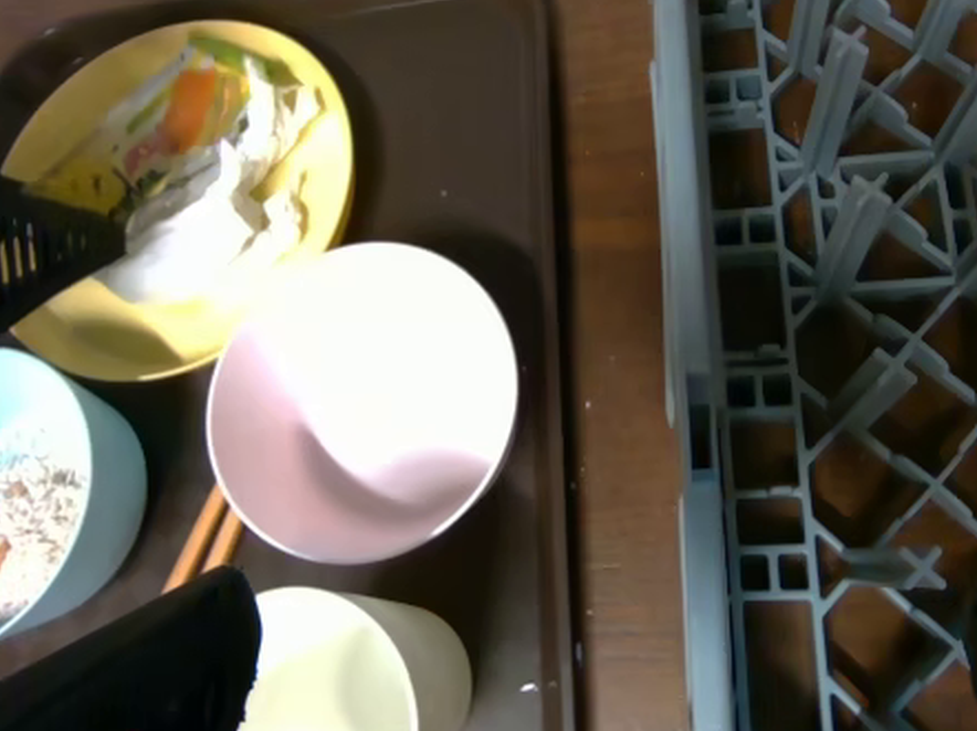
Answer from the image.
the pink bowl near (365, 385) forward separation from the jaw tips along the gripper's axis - 19.9 cm.
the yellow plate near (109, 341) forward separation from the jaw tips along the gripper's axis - 23.0 cm.
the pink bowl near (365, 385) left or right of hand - Left.
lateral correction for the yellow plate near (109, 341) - Left.
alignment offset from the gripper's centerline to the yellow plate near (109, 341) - Left 22.6 cm and down 5.6 cm.
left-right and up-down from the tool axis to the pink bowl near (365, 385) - Left 9.9 cm and down 6.3 cm.
